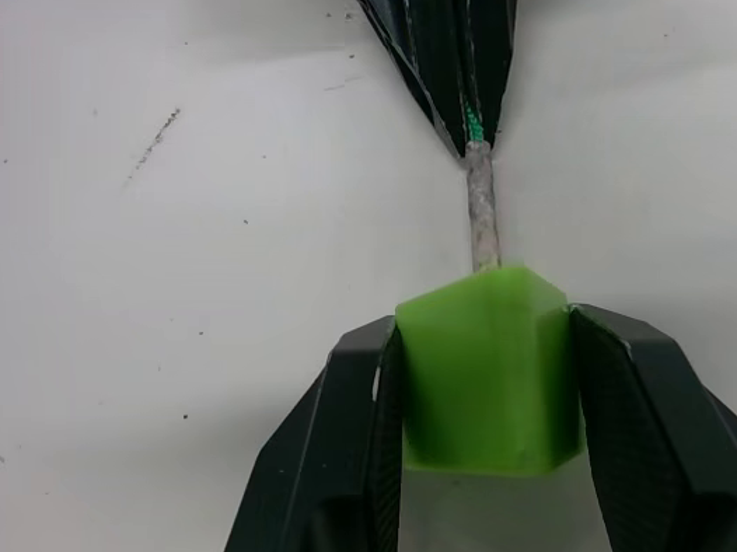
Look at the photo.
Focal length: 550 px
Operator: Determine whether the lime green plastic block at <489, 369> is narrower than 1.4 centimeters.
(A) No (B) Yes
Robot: A
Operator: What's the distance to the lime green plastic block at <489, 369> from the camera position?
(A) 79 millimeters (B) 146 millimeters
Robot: A
